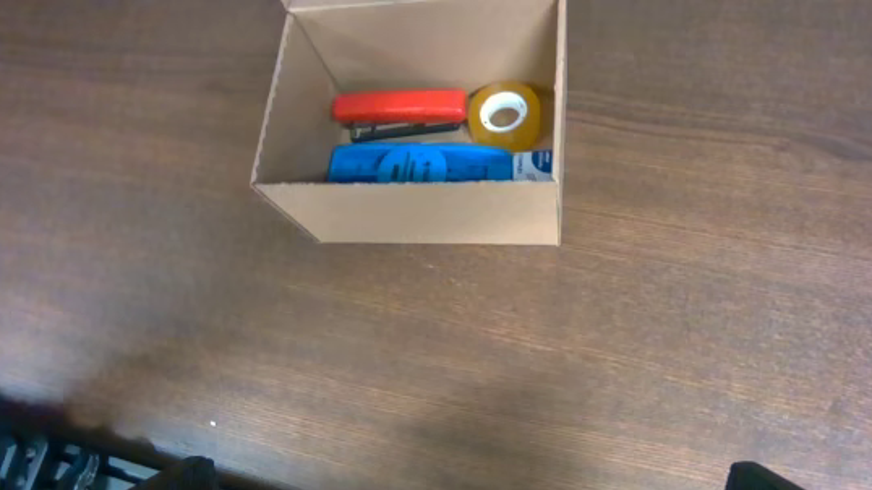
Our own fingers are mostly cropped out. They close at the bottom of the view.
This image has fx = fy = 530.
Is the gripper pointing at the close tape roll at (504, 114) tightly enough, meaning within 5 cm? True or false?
true
